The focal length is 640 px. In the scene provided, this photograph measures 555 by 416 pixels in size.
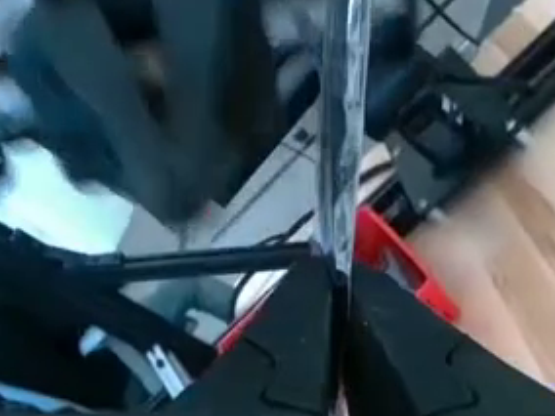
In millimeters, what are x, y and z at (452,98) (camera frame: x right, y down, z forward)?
(166, -105, 599)

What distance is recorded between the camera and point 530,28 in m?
0.65

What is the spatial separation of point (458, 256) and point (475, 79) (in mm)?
189

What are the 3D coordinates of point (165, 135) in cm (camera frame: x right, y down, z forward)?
(-2.7, -1.7, 15.0)

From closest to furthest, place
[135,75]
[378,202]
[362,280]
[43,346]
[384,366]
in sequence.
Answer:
[384,366], [362,280], [135,75], [378,202], [43,346]

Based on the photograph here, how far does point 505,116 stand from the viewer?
56.7cm

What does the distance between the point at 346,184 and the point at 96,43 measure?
0.10 meters

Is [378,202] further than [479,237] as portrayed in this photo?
Yes

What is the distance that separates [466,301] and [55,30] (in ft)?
1.40

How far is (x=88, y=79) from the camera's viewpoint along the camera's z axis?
167mm

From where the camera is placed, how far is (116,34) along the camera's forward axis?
0.586 feet

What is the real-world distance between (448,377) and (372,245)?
1.807 ft

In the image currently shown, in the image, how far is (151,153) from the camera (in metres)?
0.15

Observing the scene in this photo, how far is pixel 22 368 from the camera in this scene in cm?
145.7

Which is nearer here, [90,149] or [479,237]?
[90,149]

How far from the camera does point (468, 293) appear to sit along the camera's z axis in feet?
1.72

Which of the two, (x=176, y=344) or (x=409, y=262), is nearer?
(x=409, y=262)

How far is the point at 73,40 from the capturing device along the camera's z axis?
0.568 ft

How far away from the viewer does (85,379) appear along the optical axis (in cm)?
149.8

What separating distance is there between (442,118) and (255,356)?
56.0 centimetres

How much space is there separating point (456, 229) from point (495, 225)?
0.04 m

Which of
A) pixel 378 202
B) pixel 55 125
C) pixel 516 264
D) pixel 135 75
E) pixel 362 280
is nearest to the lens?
pixel 362 280

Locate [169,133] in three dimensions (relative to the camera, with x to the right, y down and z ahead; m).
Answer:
(-0.026, -0.018, 0.151)
